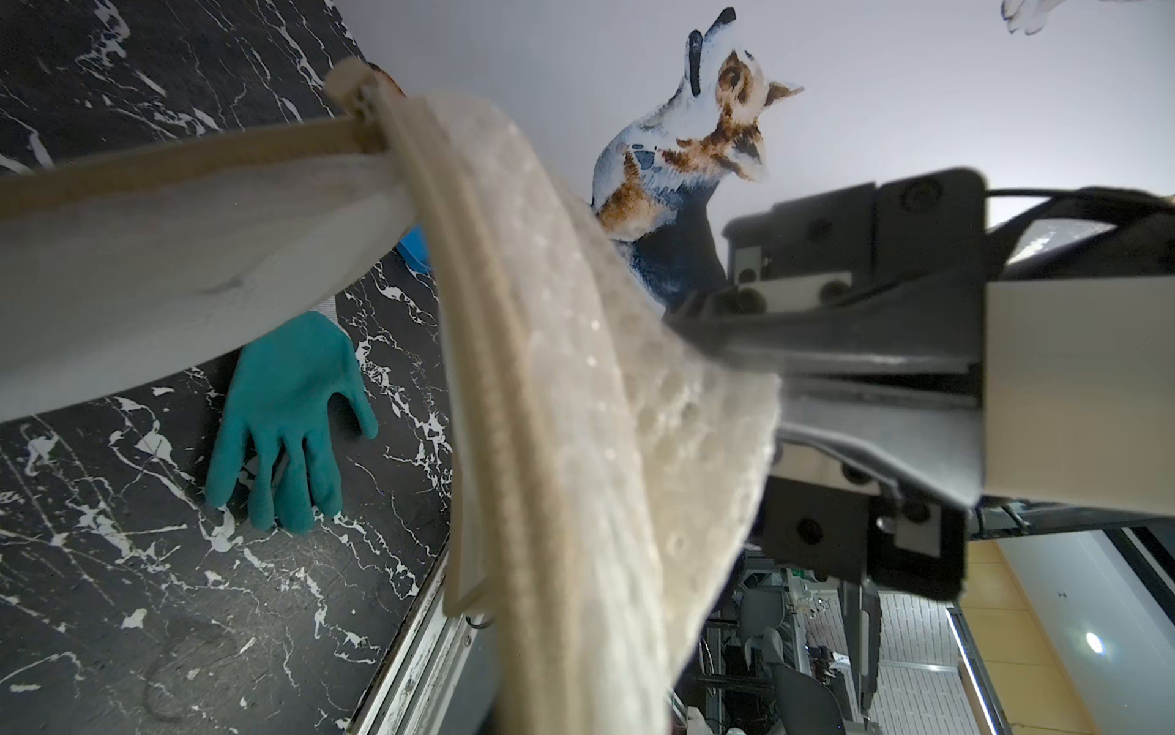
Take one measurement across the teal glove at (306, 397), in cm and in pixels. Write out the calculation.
True size ≈ 17.4 cm
Edge pixels: (267, 529), (330, 321)
Apparent size = √((330 − 267)² + (529 − 321)²) = 217 px
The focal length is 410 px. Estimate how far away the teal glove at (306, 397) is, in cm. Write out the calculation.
Depth = focal length × true size / apparent size = 410 × 17.4 / 217 = 32.9 cm
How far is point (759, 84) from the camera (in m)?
0.472
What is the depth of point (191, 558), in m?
0.285
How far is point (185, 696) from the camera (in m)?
0.269
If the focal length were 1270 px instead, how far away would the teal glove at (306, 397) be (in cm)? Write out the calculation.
Depth = focal length × true size / apparent size = 1270 × 17.4 / 217 = 101.8 cm
